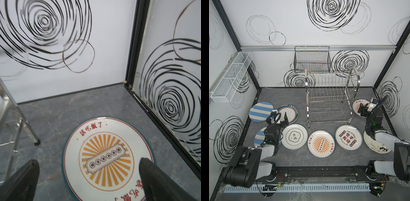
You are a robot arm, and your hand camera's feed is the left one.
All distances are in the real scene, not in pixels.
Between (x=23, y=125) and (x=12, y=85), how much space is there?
0.263m

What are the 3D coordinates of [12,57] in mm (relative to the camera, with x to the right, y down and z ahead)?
(-306, -139, 354)

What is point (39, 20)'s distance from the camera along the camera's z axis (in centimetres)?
32.3

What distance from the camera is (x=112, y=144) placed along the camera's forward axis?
28.5 centimetres

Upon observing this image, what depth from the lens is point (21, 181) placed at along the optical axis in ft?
0.216

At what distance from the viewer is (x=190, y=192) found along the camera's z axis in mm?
226

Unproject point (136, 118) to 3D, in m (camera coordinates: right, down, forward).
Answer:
(0.106, 0.051, 0.357)

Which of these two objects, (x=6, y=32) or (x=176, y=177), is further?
(x=6, y=32)

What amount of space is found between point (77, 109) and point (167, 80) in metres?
0.290

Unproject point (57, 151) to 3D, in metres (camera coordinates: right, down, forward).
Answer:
(-0.111, 0.121, 0.274)

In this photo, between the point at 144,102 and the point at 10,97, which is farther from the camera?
the point at 144,102

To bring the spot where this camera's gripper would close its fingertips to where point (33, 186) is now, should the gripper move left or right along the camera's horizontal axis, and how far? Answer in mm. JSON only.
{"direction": "left", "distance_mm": 39}

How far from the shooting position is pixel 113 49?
1.452 feet

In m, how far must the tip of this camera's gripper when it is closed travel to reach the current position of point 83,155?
0.186

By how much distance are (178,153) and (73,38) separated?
0.428m

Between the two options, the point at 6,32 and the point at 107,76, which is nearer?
the point at 6,32

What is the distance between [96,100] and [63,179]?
0.252 meters

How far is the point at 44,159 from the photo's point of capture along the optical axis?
258 mm

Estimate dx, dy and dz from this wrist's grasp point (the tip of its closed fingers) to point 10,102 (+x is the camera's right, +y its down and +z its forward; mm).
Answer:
(-156, -45, 98)

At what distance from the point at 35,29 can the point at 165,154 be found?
48.4 centimetres

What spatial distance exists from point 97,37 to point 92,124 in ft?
0.941

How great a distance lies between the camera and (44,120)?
0.347 meters

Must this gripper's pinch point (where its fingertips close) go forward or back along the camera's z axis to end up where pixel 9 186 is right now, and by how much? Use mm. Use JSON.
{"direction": "back", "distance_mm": 35}

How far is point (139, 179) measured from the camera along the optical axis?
0.228 metres

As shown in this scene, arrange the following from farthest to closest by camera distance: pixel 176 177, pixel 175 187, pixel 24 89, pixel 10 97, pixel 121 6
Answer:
1. pixel 24 89
2. pixel 121 6
3. pixel 176 177
4. pixel 10 97
5. pixel 175 187

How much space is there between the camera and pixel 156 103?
0.415 metres

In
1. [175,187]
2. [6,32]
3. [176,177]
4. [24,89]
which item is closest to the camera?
[175,187]
